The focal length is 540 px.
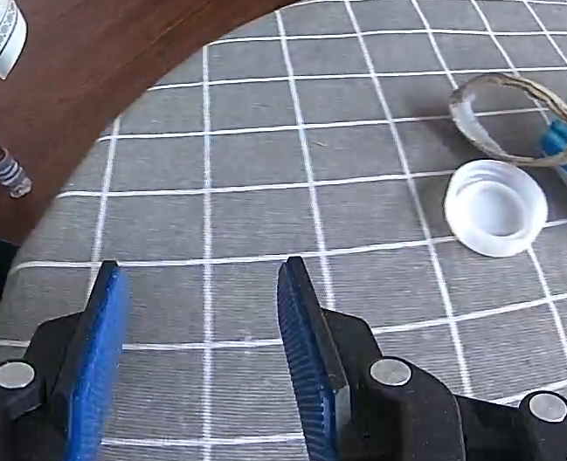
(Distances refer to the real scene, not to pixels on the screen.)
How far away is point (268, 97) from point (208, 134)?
1.39 inches

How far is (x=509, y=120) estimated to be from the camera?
23.4cm

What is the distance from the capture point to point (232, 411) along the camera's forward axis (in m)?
0.157

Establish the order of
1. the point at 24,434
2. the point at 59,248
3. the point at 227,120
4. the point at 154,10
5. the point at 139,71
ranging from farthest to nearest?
the point at 154,10 > the point at 139,71 > the point at 227,120 > the point at 59,248 > the point at 24,434

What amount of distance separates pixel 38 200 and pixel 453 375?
850 mm

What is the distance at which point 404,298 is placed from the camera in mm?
182

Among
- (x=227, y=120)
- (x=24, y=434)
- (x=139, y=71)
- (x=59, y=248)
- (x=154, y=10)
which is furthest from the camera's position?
(x=154, y=10)

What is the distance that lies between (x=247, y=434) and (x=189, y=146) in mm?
122

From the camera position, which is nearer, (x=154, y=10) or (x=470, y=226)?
(x=470, y=226)

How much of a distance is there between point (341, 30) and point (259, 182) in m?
0.113

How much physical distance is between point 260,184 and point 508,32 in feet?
0.600

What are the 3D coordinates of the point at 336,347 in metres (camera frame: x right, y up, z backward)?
(0.010, -0.021, -0.093)

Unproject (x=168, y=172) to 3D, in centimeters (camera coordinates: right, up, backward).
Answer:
(-4.6, 2.3, -21.2)

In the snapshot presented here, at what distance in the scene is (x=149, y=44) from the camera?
44.81 inches

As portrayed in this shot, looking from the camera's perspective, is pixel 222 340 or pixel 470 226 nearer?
pixel 222 340

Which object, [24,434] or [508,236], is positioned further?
[508,236]

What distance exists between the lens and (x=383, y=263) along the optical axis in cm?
19.0

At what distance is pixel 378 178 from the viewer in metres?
0.213

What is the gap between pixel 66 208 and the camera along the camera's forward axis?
7.78 inches

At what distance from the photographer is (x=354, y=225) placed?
19.9 centimetres

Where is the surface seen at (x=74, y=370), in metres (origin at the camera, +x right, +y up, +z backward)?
(-0.032, -0.024, -0.080)

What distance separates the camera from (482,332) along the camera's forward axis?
17.3 cm

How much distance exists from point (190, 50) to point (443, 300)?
3.489 feet
